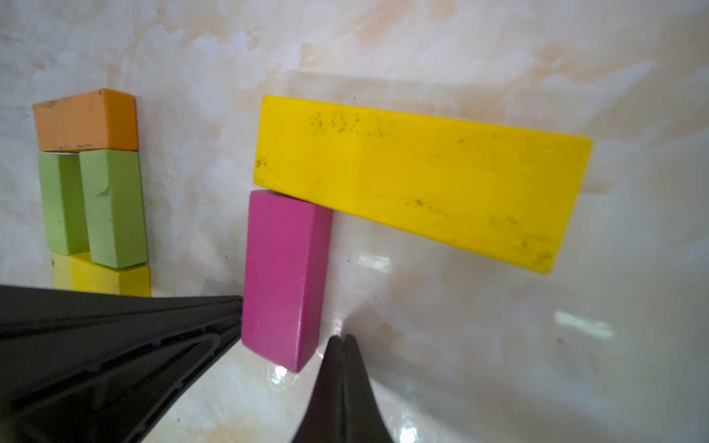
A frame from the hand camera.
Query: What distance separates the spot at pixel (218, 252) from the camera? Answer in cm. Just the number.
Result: 12.4
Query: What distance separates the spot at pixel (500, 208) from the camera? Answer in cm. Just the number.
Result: 6.1
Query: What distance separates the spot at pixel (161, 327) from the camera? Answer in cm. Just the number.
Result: 8.1
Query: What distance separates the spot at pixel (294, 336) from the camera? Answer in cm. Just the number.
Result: 8.9
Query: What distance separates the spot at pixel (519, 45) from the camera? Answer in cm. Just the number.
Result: 6.9
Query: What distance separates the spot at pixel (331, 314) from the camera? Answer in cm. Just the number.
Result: 10.1
